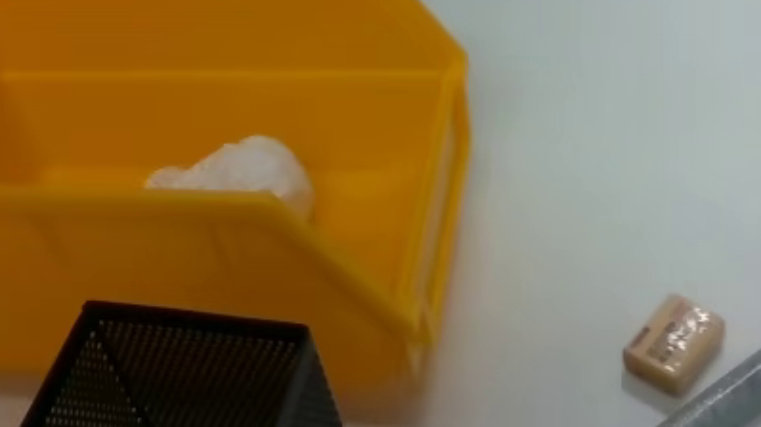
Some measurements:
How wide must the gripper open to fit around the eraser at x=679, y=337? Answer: roughly 3.4 cm
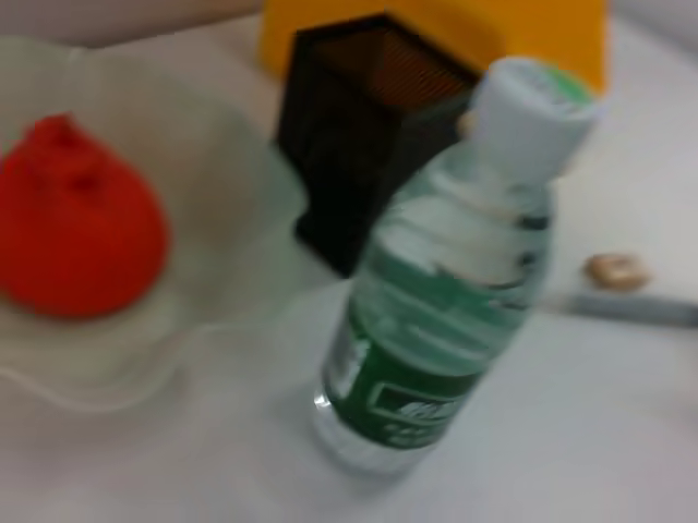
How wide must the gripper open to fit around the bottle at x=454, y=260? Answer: roughly 5.6 cm
